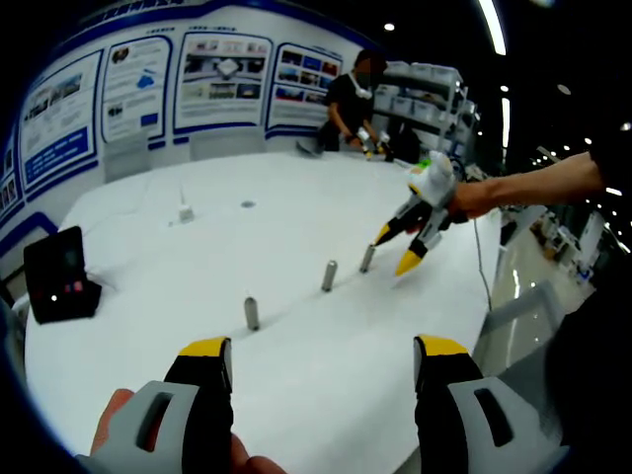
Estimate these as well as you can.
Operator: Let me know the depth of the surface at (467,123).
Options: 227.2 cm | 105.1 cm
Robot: 227.2 cm
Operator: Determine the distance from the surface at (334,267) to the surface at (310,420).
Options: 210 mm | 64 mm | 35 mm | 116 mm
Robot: 210 mm
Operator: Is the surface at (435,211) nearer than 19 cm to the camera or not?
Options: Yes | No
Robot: No
